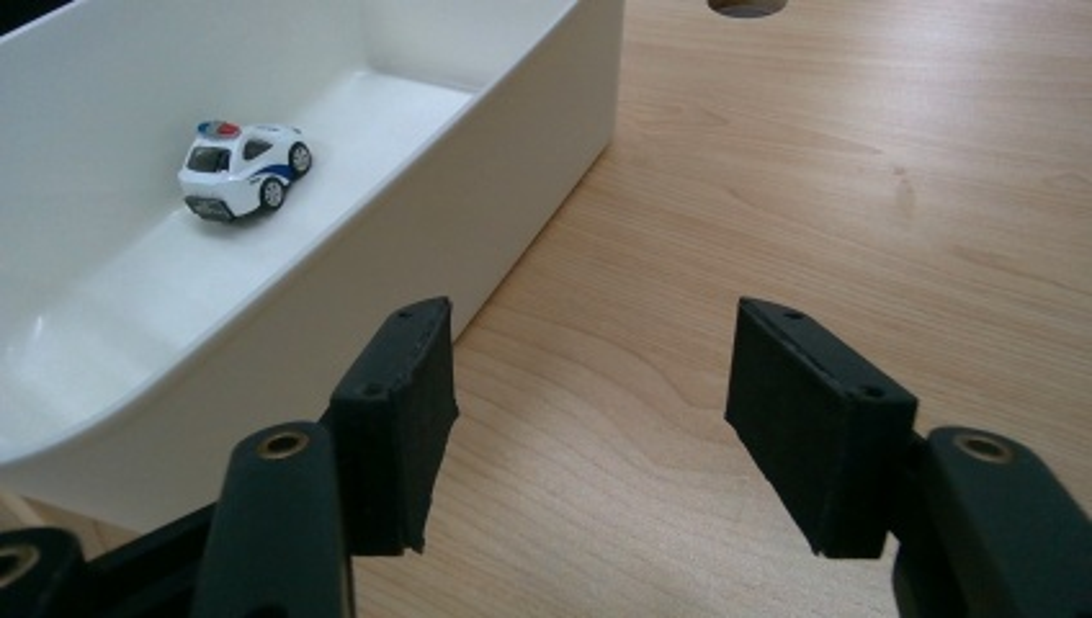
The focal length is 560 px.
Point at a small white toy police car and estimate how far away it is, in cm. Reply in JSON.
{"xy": [248, 160], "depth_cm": 25.8}
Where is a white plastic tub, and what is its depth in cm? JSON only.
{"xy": [217, 328], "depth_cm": 11.2}
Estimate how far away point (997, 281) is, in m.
0.210
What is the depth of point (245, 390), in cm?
12.5
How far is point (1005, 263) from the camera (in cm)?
21.4
